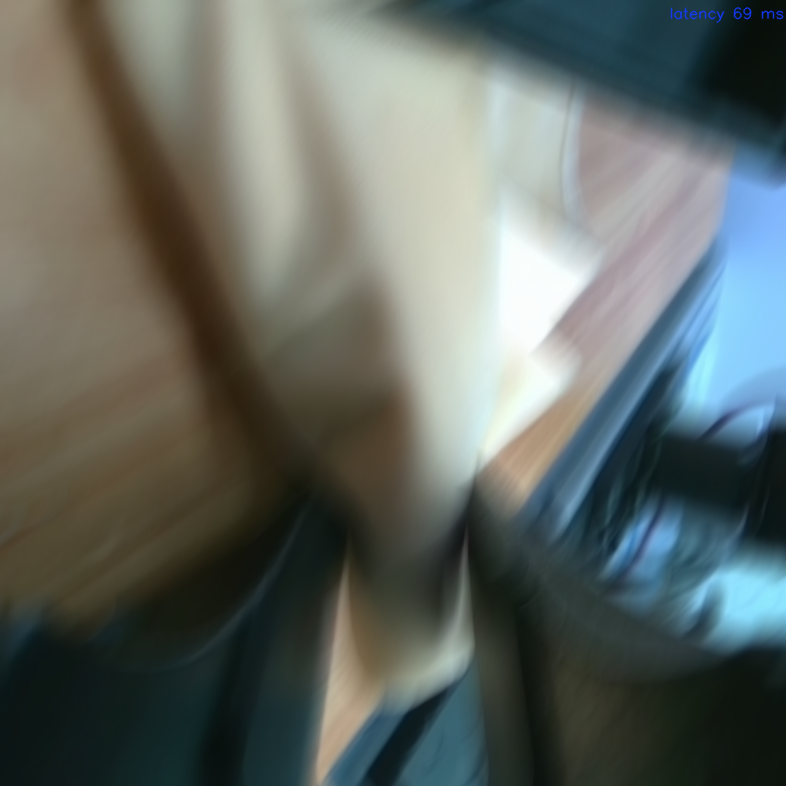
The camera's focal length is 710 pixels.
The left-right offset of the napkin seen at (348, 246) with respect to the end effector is 0.7cm left.
